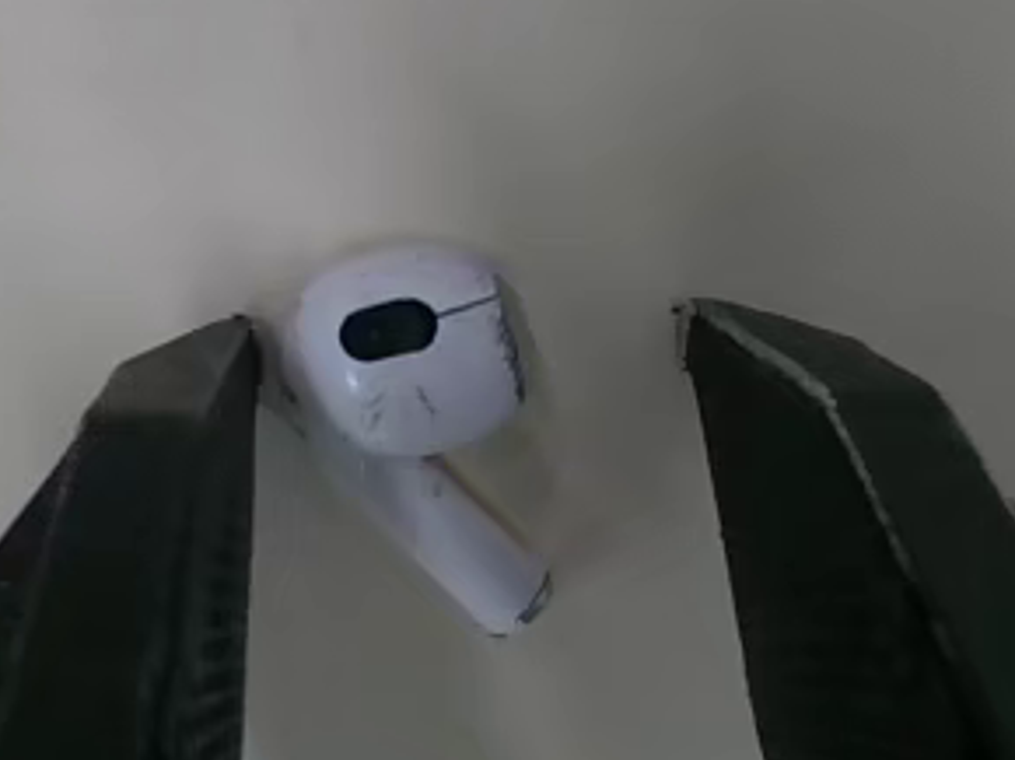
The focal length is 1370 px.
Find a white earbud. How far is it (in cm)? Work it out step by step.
Position in the image: (404, 365)
Edge pixels: (384, 254), (438, 582)
Size in the image = √((438 - 384)² + (582 - 254)²) = 332 px
Physical size ≈ 2.4 cm
Distance from the camera = focal length · physical size / size in the image = 1370 · 2.4 / 332 = 9.9 cm
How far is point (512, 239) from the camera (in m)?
0.10
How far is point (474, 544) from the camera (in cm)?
9.8
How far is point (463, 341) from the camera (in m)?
0.10
